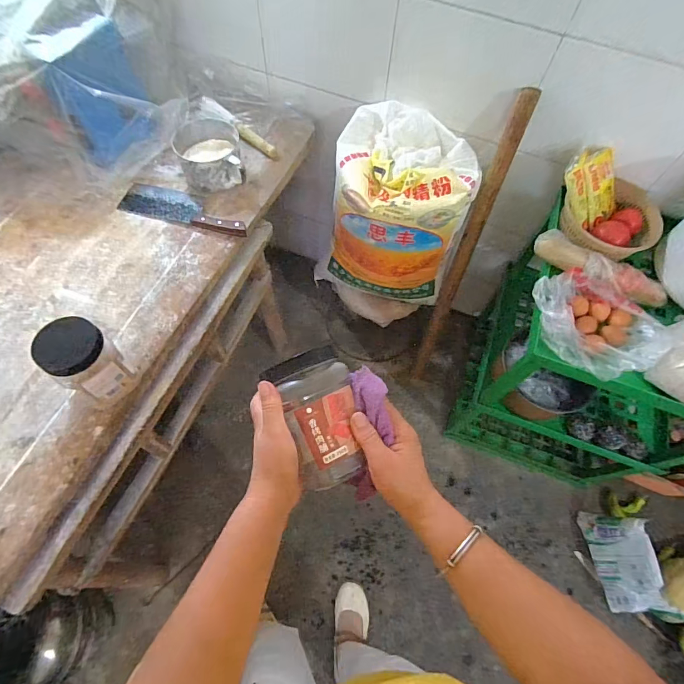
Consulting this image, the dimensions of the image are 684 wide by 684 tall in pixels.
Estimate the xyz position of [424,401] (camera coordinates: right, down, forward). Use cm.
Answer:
(30.6, 22.3, 151.3)

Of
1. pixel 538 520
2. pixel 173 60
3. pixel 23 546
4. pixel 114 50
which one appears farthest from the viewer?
pixel 538 520

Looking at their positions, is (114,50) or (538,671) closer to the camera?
(538,671)

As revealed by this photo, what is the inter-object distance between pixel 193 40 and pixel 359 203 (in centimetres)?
60.0

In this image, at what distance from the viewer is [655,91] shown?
79.4cm

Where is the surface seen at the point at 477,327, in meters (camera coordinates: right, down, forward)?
(0.479, -0.050, 1.427)

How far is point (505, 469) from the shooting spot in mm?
1372

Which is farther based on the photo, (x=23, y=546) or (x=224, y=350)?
(x=224, y=350)

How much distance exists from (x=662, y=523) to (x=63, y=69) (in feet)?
6.295

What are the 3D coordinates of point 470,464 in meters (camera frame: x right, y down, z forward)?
(0.448, 0.429, 1.418)

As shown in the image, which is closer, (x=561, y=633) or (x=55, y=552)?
(x=561, y=633)

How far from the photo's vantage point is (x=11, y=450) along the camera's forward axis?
675mm

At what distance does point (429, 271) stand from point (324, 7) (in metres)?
0.695

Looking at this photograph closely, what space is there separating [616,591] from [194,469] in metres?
1.302

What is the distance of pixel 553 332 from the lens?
786 mm

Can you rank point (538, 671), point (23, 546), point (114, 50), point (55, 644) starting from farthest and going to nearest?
1. point (55, 644)
2. point (114, 50)
3. point (23, 546)
4. point (538, 671)

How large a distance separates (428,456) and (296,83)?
4.200 feet

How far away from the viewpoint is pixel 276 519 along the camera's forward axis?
1.215ft

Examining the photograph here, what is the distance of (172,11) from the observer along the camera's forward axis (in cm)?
97.1

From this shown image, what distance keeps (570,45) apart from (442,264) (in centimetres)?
54.1

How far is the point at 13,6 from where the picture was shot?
76.7 cm

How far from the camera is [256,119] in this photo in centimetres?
107.6

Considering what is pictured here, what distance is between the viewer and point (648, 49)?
759 millimetres
